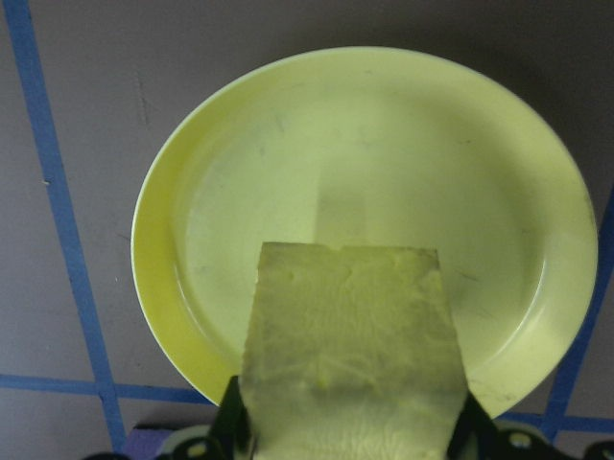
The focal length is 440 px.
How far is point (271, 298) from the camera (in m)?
0.13
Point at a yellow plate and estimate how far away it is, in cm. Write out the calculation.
Pixel: (343, 146)
Endpoints: (134, 217), (595, 238)
Size in pixels = √((595 − 134)² + (238 − 217)²) = 461 px
Actual size ≈ 17.9 cm
Depth = focal length × actual size ÷ size in pixels = 440 × 17.9 ÷ 461 = 17.1 cm
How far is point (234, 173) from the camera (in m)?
0.18
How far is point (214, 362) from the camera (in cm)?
21.5
